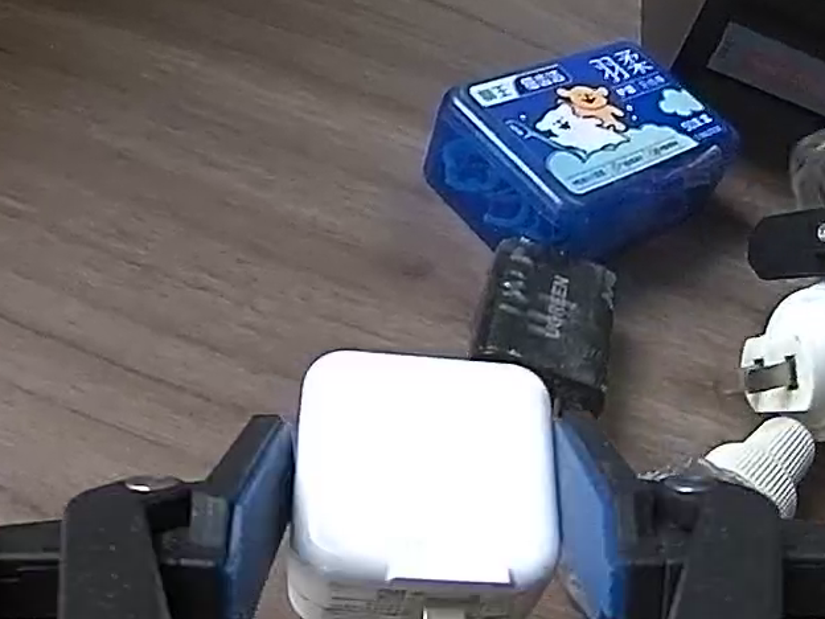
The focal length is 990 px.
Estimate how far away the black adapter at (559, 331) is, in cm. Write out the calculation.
Physical size ≈ 3.4 cm
Opposite edges: (479, 307), (609, 347)
Size in the image = sqrt((609 - 479)^2 + (347 - 307)^2) = 136 px
Distance from the camera = focal length * physical size / size in the image = 990 * 3.4 / 136 = 24.8 cm
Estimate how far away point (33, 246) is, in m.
0.243
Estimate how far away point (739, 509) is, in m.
0.095
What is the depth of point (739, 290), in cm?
30.7
